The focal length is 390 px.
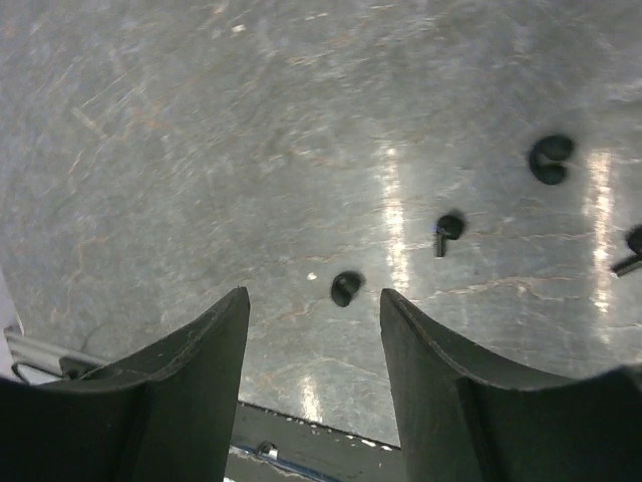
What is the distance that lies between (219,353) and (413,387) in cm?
5.1

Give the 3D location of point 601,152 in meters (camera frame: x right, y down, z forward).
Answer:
(0.152, -0.048, 0.209)

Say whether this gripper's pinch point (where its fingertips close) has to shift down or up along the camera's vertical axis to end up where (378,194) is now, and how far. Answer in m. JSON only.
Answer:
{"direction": "up", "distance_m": 0.055}

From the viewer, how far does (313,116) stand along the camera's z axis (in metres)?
0.289

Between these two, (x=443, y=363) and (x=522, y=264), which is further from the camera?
(x=522, y=264)

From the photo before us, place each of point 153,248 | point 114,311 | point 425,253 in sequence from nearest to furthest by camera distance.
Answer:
point 425,253 < point 153,248 < point 114,311

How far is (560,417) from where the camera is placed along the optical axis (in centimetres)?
4.6

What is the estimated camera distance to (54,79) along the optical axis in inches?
17.32

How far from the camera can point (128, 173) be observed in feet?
1.368

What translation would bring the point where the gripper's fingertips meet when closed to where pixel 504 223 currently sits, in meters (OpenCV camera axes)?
(0.117, -0.032, 0.094)

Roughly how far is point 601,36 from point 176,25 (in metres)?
0.308

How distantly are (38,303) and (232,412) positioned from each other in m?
0.661

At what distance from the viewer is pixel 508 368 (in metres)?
0.076

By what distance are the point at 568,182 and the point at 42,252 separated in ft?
2.137

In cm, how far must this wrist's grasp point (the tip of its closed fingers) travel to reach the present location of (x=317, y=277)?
17.9

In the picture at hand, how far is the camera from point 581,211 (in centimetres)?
22.1

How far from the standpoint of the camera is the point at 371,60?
257mm

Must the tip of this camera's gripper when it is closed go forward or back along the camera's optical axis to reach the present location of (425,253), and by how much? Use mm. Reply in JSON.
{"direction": "forward", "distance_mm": 125}

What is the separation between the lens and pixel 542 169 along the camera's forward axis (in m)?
0.220

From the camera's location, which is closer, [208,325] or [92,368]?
[208,325]

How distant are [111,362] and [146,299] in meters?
0.160

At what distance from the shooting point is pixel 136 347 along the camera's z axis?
1.658 feet

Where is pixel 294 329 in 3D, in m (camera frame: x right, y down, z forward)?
(-0.022, 0.080, 0.357)

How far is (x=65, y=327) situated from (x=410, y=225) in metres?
0.574

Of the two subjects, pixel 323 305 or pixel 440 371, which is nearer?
pixel 440 371

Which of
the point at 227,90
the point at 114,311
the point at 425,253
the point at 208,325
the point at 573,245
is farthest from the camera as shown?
the point at 114,311

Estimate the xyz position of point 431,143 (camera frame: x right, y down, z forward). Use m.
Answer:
(0.073, -0.064, 0.252)
